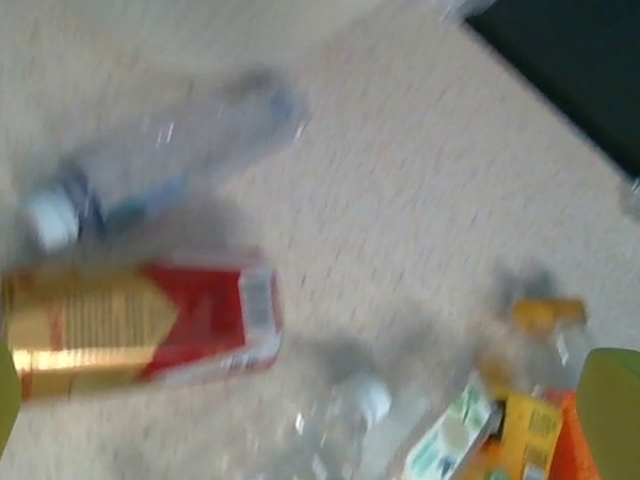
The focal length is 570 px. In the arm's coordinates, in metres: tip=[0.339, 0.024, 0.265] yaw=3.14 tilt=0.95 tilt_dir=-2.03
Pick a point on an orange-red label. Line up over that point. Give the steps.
Orange-red label: pixel (573, 473)
Where the gripper would land: (69, 370)
Offset right in the image: about 0.364 m
Offset up in the image: about -0.071 m
Image right, in the arm's axes = (cos(yaw), sin(yaw)) = (cos(3.14), sin(3.14)) = (-1.000, 0.002)
Image up, in the arm's axes = (-sin(yaw), cos(yaw)) = (-0.002, -1.000)
Move = offset right * image right + offset up * image up = 0.364 * (-1.000, 0.002) + (-0.071) * (-0.002, -1.000) = (-0.364, 0.072) m
New position = tip + move = (0.339, 0.024) + (-0.364, 0.072) = (-0.025, 0.096) m
Distance to move = sqrt((-0.364)^2 + 0.072^2) = 0.371 m
Lined up before the move (within 0.02 m)? 0.371 >= 0.02, so no
